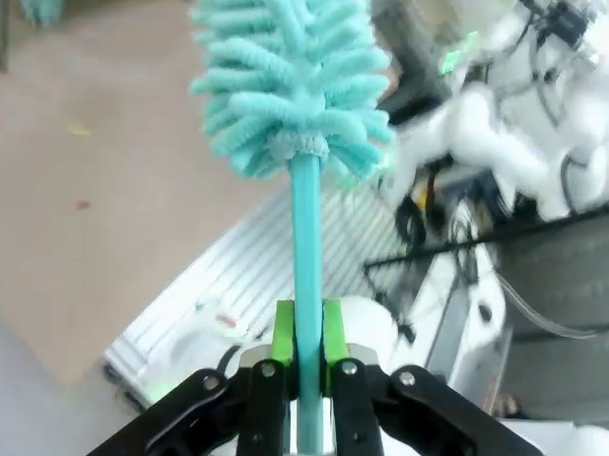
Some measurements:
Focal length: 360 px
Question: If you measured straight from the spot at pixel x=339, y=269 to the fluffy teal duster near x=289, y=79 with a ruler, what would you get? Tell me briefly.
Answer: My estimate is 85.2cm.

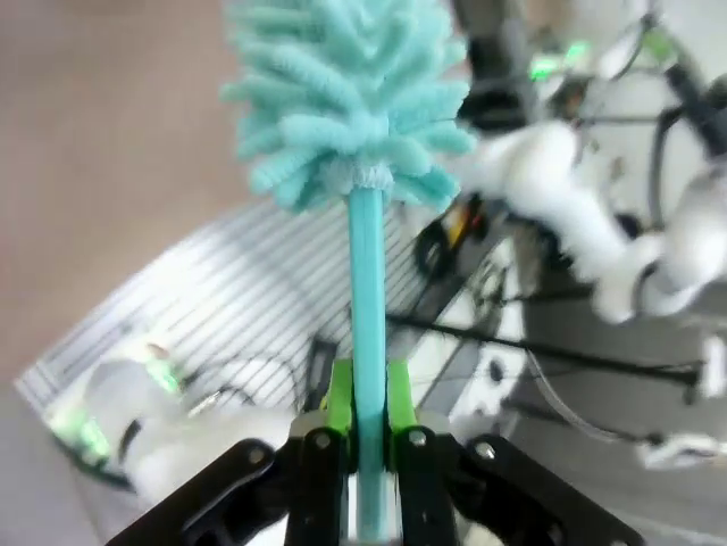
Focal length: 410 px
Question: If you measured straight from the spot at pixel x=583, y=189 to the fluffy teal duster near x=347, y=102 with a ruler, what would you get? Tell me briefly.
Answer: My estimate is 82.5cm.

